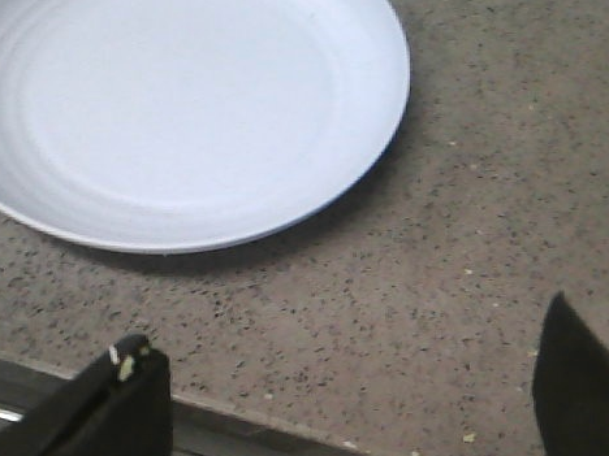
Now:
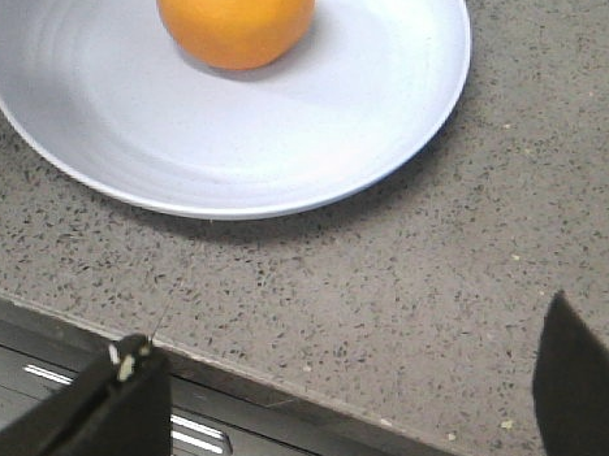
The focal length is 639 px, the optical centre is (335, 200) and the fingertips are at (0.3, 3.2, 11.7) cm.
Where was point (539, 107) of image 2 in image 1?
[482, 123]
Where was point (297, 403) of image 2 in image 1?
[261, 431]
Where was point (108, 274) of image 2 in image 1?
[62, 315]
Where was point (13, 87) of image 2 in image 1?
out of view
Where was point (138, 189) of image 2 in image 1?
[88, 228]
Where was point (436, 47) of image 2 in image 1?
[377, 71]
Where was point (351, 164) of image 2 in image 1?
[302, 190]
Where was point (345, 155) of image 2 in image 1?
[296, 181]
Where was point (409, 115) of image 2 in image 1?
[355, 139]
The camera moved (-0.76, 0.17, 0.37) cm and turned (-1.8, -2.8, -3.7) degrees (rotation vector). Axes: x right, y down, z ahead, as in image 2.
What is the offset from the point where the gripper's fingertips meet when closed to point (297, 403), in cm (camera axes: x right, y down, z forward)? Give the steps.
Match in image 1: (261, 431)
Lens distortion: small
Corrected for the turn = (261, 431) rotated by (1.8, 2.8, 3.7) degrees = (279, 403)
Shift in x = 279 − 297 = -18 px
Pixels from centre = 279 − 335 = -56 px
Depth = (focal length × move right − pixels from centre × move ahead) / shift = (639 × (-0.76) − (-56) × 0.37) / (-18) = (-485.64 − (-20.72)) / (-18) = -464.92 / (-18) = 25.8 cm
Right of the camera = (x − centre x) × depth / focal length = (297 − 335) × 25.8 / 639 = -1.5 cm
Down from the camera = (y − centre y) × depth / focal length = (403 − 200) × 25.8 / 639 = 8.2 cm
From the fingertips = (right, down, depth) − fingertips = (-1.5, 8.2, 25.8) − (0.3, 3.2, 11.7) = (-1.8, 5.0, 14.1) cm
If I closed now, would that point be between the fingertips? no
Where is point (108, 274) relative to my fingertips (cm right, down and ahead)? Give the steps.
Match in image 1: (62, 315)
Lens distortion: small
Corrected for the turn = (62, 315) rotated by (1.8, 2.8, 3.7) degrees = (93, 276)
Shift in x = 93 − 108 = -15 px
Pixels from centre = 93 − 335 = -242 px
Depth = (focal length × move right − pixels from centre × move ahead) / shift = (639 × (-0.76) − (-242) × 0.37) / (-15) = (-485.64 − (-89.54)) / (-15) = -396.1 / (-15) = 26.4 cm
Right of the camera = (x − centre x) × depth / focal length = (108 − 335) × 26.4 / 639 = -9.4 cm
Down from the camera = (y − centre y) × depth / focal length = (274 − 200) × 26.4 / 639 = 3.1 cm
From the fingertips = (right, down, depth) − fingertips = (-9.4, 3.1, 26.4) − (0.3, 3.2, 11.7) = (-9.7, -0.1, 14.7) cm
If I closed now, would that point be between the fingertips? no
